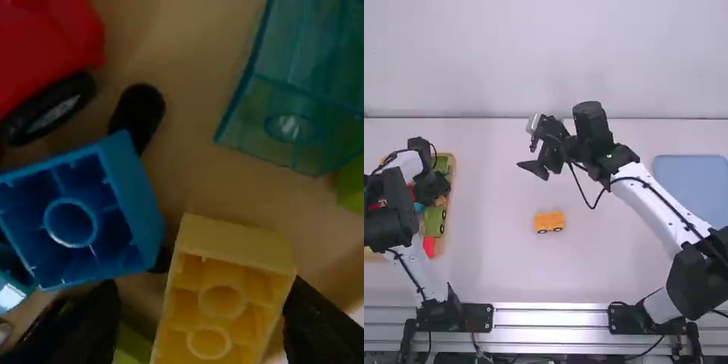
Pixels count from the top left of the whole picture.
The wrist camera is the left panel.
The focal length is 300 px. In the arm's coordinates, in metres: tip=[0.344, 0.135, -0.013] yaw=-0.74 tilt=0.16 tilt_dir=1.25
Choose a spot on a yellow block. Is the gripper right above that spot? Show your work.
Yellow block: at (212, 304)
Spot straight below the gripper: (201, 292)
Gap right in the image ≈ 0.004 m
Gap up in the image ≈ 0.008 m (measured in the arm's xy plane; from this camera angle, the point appears below the landing spot)
Image right, in the arm's axes = (cos(yaw), sin(yaw)) = (cos(-0.74), sin(-0.74)) = (0.738, -0.674)
Image up, in the arm's axes = (-sin(yaw), cos(yaw)) = (0.674, 0.738)
Move = gap right × image right + gap up × image up = 0.004 × (0.738, -0.674) + 0.008 × (0.674, 0.738) = (0.008, 0.003) m
New position = tip + move = (0.344, 0.135) + (0.008, 0.003) = (0.352, 0.138) m
Distance to move = √(0.008² + 0.003²) = 0.009 m
Lined up (within 0.02 m)? 0.009 < 0.02, so yes
